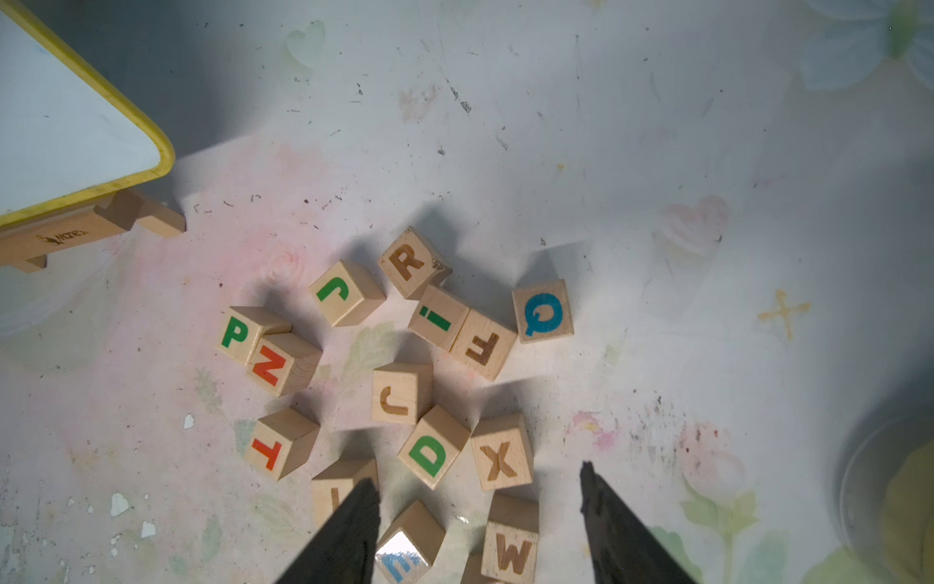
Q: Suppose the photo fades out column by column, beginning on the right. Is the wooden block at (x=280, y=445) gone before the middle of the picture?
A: No
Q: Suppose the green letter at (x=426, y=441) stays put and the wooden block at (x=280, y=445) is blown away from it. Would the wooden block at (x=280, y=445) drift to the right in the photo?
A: No
